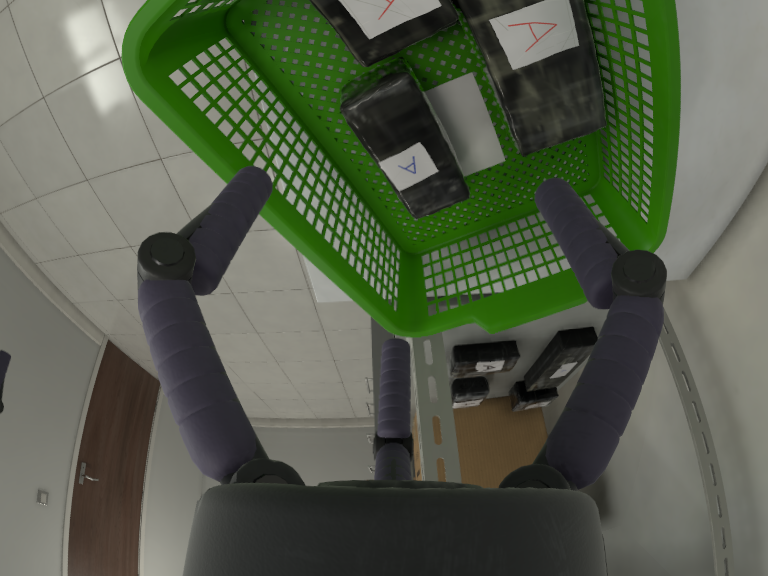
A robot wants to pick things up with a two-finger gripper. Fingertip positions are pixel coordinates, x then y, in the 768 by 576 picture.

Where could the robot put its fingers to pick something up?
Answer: [[365, 156], [452, 116]]

